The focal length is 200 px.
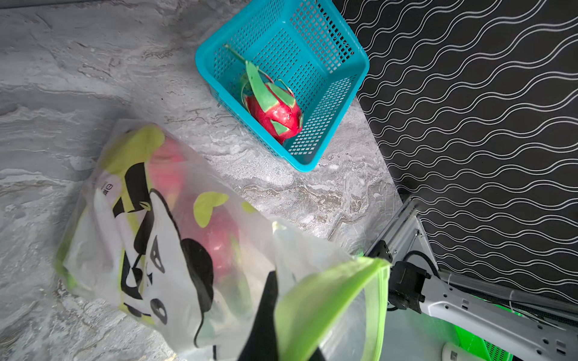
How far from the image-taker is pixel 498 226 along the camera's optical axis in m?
0.532

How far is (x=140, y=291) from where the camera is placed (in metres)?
0.198

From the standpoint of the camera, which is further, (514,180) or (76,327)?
(514,180)

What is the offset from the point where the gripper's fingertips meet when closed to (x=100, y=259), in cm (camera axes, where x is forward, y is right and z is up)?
(12.7, -20.5, -4.0)

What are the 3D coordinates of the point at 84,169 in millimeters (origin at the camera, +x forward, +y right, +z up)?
(300, -300, 3)

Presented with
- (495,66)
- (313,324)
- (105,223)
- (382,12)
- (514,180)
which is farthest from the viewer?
(382,12)

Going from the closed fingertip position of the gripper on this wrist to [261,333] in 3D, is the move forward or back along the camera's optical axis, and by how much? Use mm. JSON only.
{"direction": "back", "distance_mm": 33}

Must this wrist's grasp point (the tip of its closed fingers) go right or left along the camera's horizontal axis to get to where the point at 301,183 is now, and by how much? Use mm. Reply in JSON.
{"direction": "right", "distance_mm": 38}

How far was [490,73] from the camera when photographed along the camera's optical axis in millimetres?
428

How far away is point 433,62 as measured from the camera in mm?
495

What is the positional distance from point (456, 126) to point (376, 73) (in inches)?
9.95

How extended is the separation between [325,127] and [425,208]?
0.489 metres

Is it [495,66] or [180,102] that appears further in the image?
[495,66]

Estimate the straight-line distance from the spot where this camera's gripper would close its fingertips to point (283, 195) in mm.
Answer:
360

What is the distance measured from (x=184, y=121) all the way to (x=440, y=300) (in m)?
0.589

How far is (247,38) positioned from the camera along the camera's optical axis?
40.7cm

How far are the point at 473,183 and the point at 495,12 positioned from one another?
36.0 centimetres

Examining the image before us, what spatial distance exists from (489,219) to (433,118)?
297 mm

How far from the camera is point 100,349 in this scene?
286 mm

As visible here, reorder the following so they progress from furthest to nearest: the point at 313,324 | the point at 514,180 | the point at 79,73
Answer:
the point at 514,180 → the point at 79,73 → the point at 313,324

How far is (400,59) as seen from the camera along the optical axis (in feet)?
1.792

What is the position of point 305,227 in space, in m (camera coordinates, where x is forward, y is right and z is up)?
(0.474, 0.046, -0.122)

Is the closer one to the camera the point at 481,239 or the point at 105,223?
the point at 105,223

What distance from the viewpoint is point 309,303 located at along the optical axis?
0.074 metres

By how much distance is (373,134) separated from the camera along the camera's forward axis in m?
0.698

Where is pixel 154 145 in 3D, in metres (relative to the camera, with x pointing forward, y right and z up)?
(0.231, -0.149, 0.029)

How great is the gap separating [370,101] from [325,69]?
203 mm
